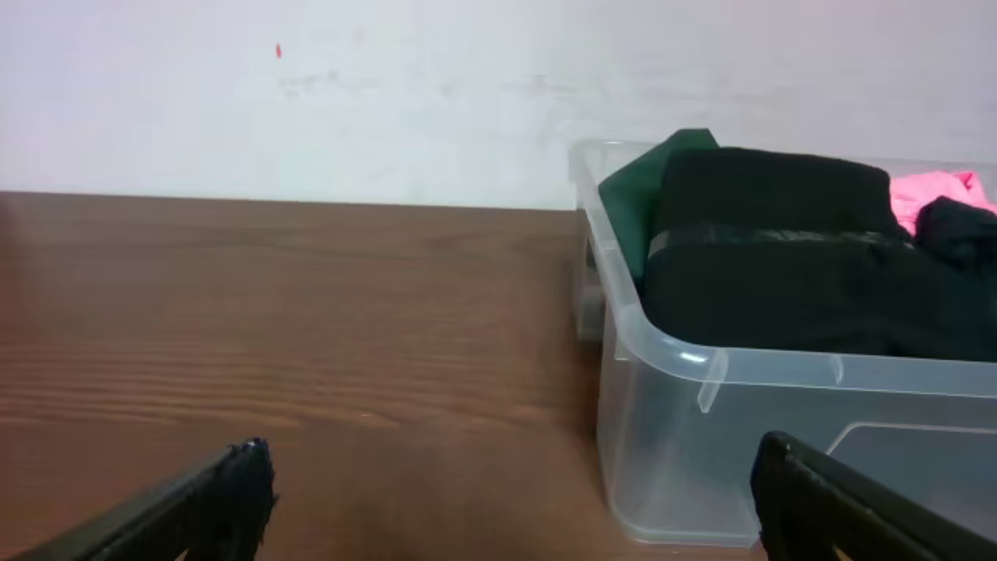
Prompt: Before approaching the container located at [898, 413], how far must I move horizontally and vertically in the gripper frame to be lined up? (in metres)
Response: right by 0.157 metres, then down by 0.062 metres

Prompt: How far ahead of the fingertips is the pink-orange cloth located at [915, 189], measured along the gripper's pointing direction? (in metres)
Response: 0.293 metres

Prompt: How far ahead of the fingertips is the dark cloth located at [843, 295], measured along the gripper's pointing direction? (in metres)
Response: 0.128 metres

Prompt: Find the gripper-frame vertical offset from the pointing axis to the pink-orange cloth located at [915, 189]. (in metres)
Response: down by 0.029 metres

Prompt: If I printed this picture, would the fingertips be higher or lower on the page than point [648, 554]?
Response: higher

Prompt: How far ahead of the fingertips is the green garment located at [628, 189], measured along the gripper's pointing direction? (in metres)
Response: 0.253 metres

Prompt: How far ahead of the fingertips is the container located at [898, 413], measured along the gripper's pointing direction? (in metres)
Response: 0.085 metres

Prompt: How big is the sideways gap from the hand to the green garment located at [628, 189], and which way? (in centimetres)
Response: right by 8.3 centimetres

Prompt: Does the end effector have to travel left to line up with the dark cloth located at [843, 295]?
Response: no

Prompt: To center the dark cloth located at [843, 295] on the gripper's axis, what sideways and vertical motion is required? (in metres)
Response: right by 0.153 metres, then down by 0.032 metres

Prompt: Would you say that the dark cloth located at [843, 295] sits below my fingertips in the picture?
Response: no

